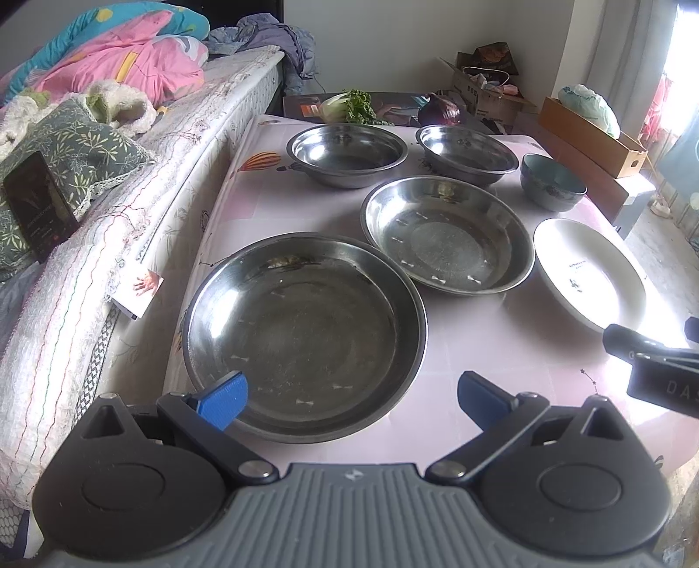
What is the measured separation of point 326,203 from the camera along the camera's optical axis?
0.408 m

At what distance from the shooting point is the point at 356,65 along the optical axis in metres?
1.581

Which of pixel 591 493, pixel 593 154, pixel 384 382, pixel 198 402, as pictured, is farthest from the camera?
pixel 593 154

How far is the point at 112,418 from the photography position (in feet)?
0.240

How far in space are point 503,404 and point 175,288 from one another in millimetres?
495

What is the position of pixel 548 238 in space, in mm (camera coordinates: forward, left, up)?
(357, -249, 77)

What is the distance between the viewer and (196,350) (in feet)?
0.797

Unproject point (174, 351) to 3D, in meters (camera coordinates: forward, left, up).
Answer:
(0.291, 0.180, -0.053)

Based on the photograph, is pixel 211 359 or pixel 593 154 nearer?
pixel 211 359

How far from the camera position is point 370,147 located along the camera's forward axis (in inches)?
18.14

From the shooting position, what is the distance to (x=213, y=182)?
2.058 ft

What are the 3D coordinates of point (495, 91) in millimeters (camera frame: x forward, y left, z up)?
(1348, -757, 1100)

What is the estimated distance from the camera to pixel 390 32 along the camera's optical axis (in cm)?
141.4

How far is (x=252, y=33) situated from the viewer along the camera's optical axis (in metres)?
1.105

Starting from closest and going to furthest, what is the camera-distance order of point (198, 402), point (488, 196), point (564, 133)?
point (198, 402) → point (488, 196) → point (564, 133)

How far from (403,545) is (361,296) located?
0.267 m

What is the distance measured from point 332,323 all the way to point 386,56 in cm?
193.0

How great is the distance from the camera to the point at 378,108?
2.610 feet

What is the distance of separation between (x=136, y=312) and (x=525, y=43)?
206.8cm

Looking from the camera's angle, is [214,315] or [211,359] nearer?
[211,359]

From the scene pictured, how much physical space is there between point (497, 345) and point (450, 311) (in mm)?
57

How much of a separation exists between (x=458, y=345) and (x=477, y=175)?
0.910ft
